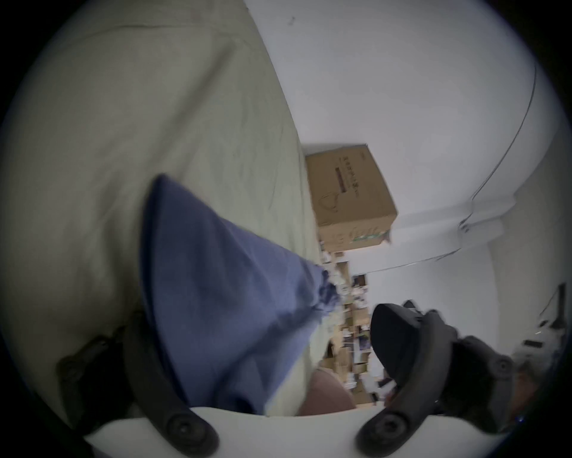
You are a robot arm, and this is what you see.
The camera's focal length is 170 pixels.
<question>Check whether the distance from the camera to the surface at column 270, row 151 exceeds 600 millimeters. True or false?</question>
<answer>false</answer>
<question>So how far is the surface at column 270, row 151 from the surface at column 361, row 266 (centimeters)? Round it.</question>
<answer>My estimate is 321 centimeters.</answer>
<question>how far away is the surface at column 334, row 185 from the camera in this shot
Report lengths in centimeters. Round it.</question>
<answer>About 101 centimeters.</answer>
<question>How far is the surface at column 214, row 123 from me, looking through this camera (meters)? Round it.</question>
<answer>About 0.11 meters.</answer>
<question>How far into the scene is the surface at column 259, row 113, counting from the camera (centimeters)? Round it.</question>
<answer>Estimated at 23 centimeters.</answer>
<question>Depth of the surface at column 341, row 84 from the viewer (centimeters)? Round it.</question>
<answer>Roughly 67 centimeters from the viewpoint.</answer>
